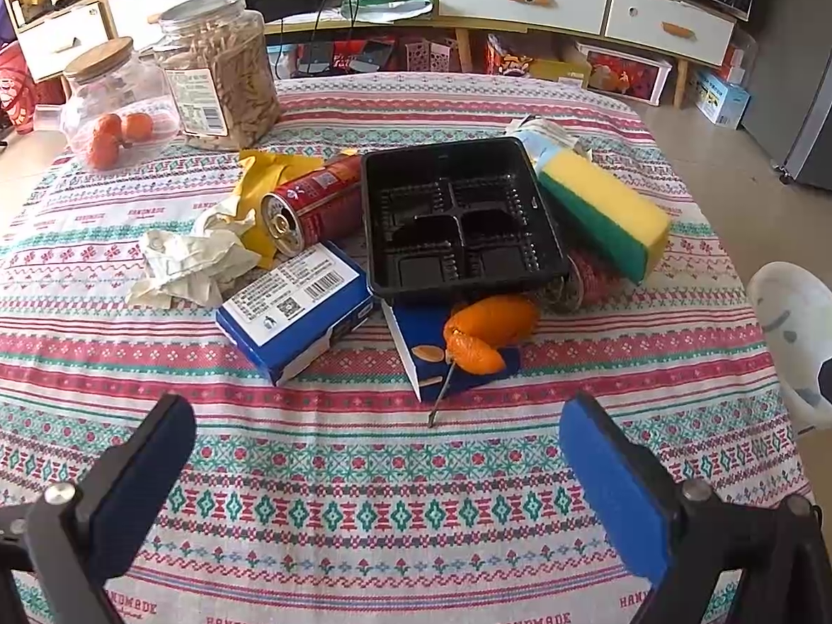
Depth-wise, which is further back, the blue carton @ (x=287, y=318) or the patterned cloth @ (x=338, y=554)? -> The blue carton is further.
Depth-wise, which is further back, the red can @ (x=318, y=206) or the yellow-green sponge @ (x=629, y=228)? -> The red can is further.
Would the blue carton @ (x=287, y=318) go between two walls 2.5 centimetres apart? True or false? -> false
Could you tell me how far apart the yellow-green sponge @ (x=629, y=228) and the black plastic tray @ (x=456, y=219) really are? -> Somewhere around 10.4 centimetres.
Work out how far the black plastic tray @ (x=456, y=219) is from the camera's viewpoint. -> 26.1 centimetres or so.
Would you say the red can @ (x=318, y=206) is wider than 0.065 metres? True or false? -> false
